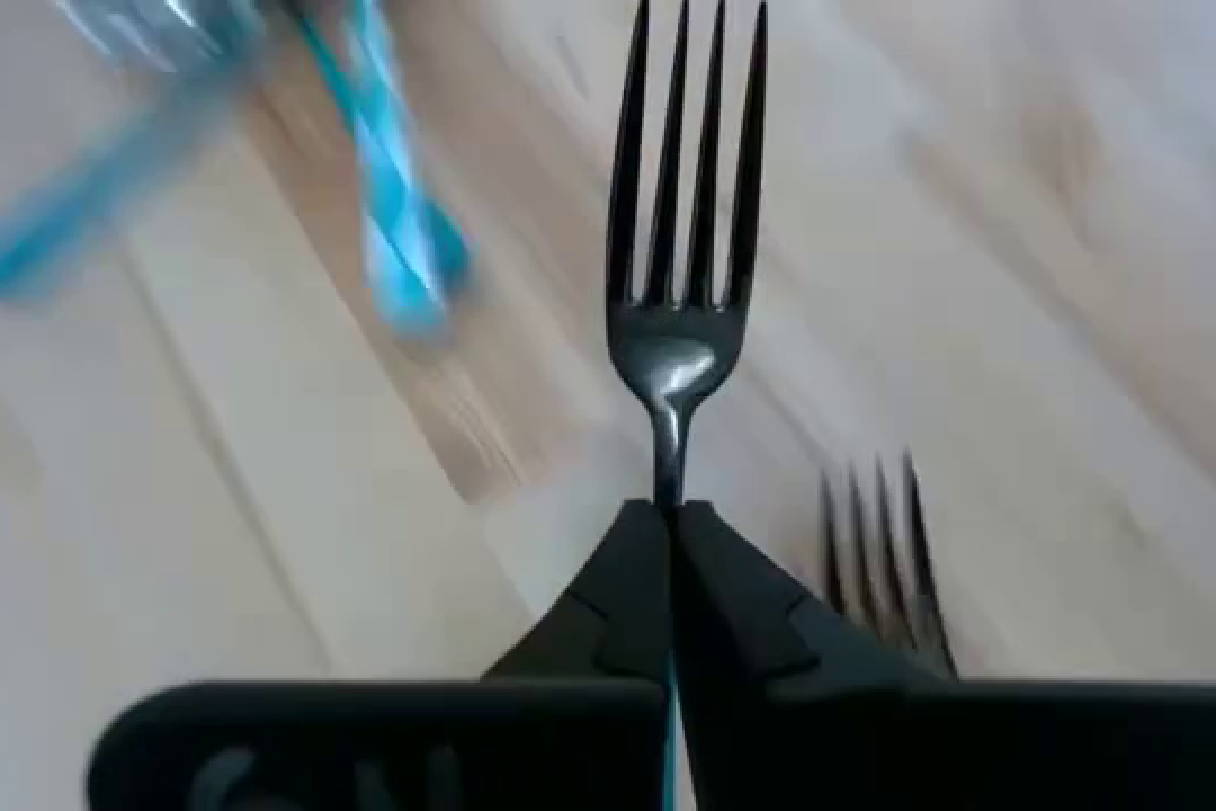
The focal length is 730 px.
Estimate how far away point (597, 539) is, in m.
0.180
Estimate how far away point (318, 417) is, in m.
0.194
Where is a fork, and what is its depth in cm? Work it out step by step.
Location: (899, 616)
Opposite edges: (826, 587), (932, 565)
Size in pixels = √((932 - 826)² + (587 - 565)²) = 108 px
Physical size ≈ 2.6 cm
Depth = focal length · physical size / size in pixels = 730 · 2.6 / 108 = 17.6 cm
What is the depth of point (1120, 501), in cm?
17.7
